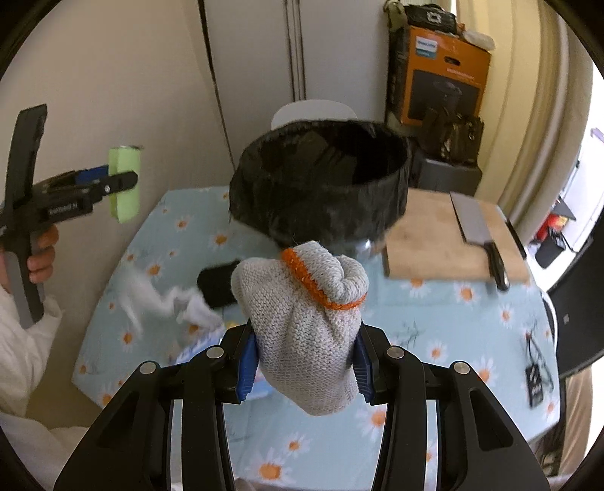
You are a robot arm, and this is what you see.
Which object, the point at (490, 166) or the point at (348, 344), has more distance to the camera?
the point at (490, 166)
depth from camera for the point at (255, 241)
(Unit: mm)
about 450 millimetres
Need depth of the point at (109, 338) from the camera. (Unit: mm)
about 314 millimetres
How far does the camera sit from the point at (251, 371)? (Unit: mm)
about 83 millimetres
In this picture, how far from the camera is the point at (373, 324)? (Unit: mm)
about 326 millimetres
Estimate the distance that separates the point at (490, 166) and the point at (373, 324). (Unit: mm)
about 1010 millimetres
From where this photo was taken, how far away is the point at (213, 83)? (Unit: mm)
about 1041 millimetres
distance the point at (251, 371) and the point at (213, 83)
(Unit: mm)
about 1500 millimetres
